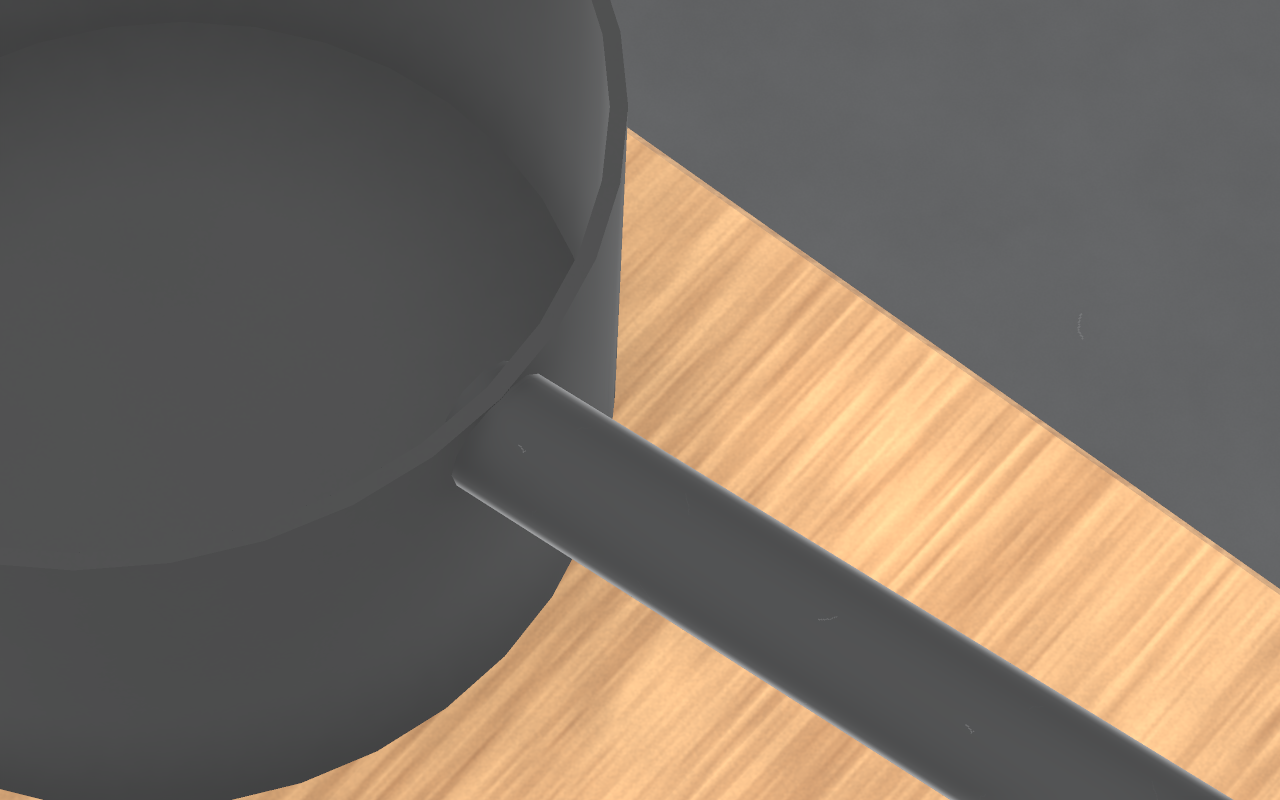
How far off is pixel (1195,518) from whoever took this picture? 158 cm
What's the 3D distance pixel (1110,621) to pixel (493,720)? 11 cm
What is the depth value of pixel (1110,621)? 76 cm
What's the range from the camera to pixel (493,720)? 75 cm
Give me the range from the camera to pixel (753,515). 66 cm
